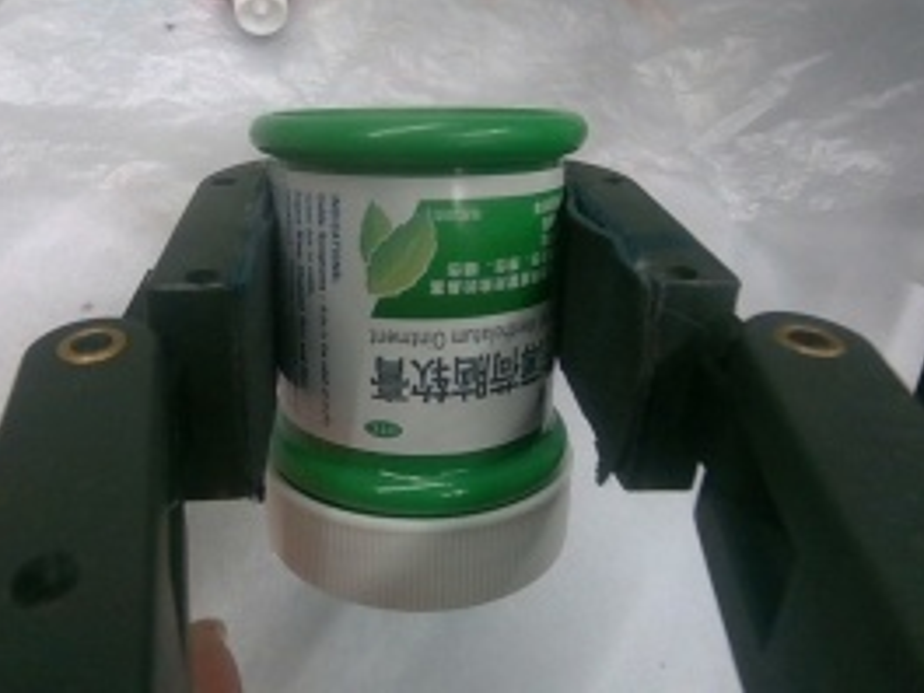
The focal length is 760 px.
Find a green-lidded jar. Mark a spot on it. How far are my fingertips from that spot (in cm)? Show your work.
Where the fingertips would meet: pixel (405, 240), depth ≈ 10.8 cm
Green-lidded jar: pixel (418, 439), depth ≈ 7.8 cm
Ahead = object depth - fingertip depth = 7.8 - 10.8 = -3.0 cm
Right of the fingertips ≈ 0.0 cm
Down from the fingertips ≈ 2.2 cm
Distance = √(ahead² + right² + down²) = √((-3.0)² + 0.0² + 2.2²) = 3.7 cm
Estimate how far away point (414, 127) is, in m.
0.071
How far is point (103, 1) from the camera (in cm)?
20.1
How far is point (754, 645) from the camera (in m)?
0.058
